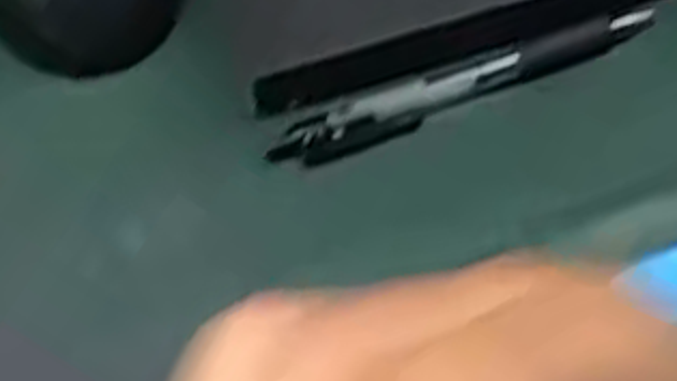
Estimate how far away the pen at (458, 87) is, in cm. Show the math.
Edge pixels: (263, 157), (654, 17)
Physical size across the view ~ 14.4 cm
Size in the image = sqrt((654 - 263)**2 + (157 - 17)**2) = 415 px
Focal length ~ 1430 px
Depth = focal length * physical size / size in the image = 1430 * 14.4 / 415 = 49.6 cm
